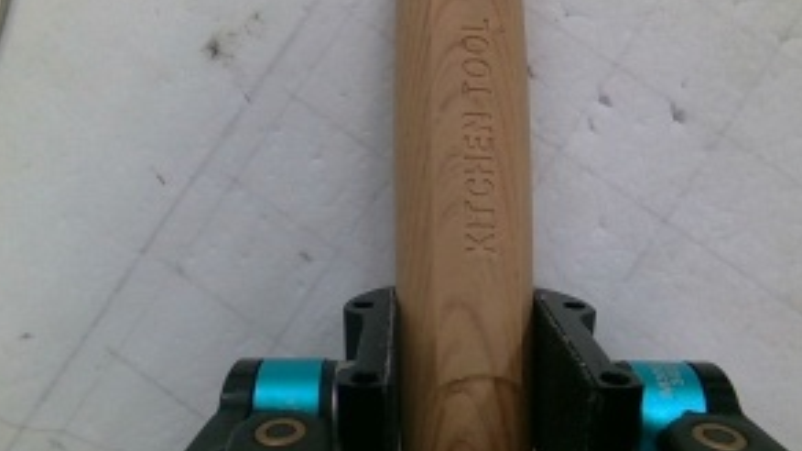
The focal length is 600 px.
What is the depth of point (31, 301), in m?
0.11
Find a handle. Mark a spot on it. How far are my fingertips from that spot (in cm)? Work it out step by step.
Where the fingertips would meet: pixel (457, 350), depth ≈ 11.4 cm
Handle: pixel (460, 70), depth ≈ 8.9 cm
Ahead = object depth - fingertip depth = 8.9 - 11.4 = -2.5 cm
Right of the fingertips ≈ -0.2 cm
Down from the fingertips ≈ -4.4 cm
Straight-line distance = √(ahead² + right² + down²) = √((-2.5)² + (-0.2)² + (-4.4)²) = 5.1 cm
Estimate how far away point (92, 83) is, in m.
0.12
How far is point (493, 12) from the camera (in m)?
0.09
